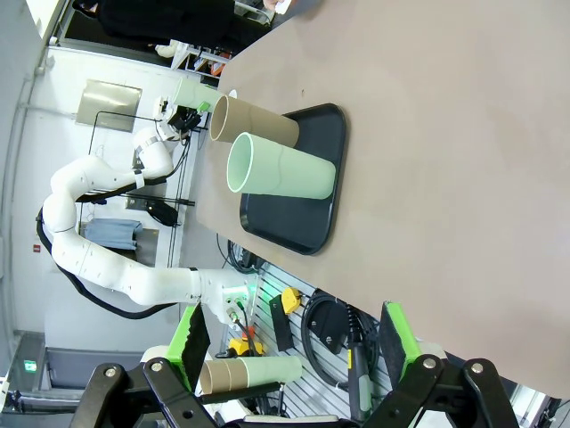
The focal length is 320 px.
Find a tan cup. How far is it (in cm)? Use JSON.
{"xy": [236, 116], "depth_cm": 53.2}
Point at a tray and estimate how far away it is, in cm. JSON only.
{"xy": [297, 223], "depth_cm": 59.3}
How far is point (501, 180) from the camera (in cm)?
28.8
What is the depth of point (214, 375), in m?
0.636
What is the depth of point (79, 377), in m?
3.801
